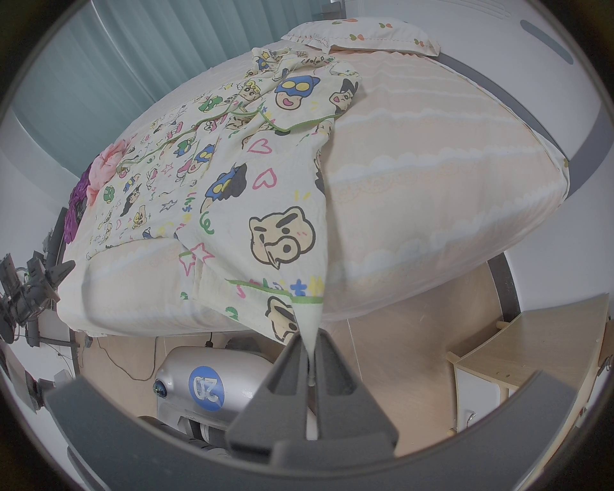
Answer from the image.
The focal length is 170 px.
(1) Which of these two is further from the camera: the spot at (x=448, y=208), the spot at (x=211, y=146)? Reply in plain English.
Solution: The spot at (x=211, y=146), I'd say.
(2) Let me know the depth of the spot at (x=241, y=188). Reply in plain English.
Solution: Looks like 122 mm.
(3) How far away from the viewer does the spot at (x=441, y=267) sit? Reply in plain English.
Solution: Close to 127 mm.
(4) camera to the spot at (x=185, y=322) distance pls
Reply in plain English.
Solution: Close to 143 mm.
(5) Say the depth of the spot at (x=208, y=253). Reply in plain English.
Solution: It's 114 mm away.
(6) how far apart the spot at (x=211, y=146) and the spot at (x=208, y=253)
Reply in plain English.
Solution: The distance is about 155 mm.
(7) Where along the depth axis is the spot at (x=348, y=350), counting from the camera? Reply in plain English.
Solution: 441 mm, roughly.
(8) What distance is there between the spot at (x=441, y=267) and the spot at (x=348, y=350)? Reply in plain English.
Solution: 430 mm
